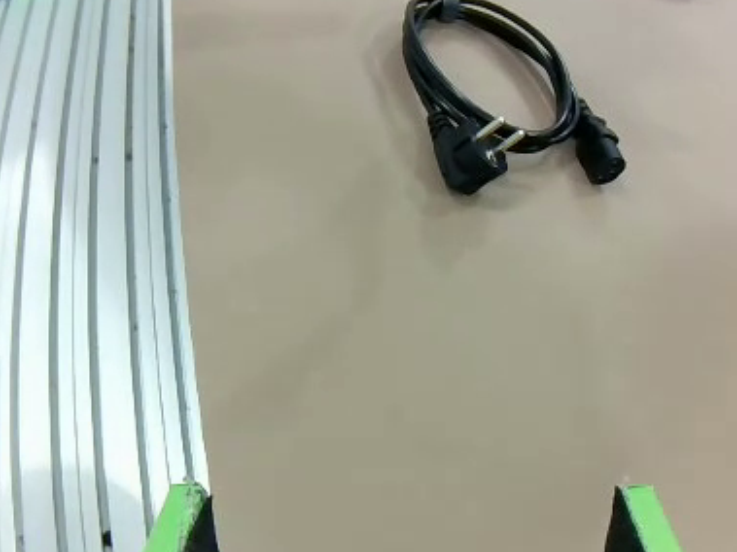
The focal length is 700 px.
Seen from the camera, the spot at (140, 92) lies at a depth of 61.8 centimetres.
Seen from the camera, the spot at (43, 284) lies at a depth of 49.8 centimetres.
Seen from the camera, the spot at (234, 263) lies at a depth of 35.2 centimetres.
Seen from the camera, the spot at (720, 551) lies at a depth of 29.5 centimetres.
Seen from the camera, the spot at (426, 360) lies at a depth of 33.5 centimetres.
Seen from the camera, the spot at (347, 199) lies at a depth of 38.3 centimetres.
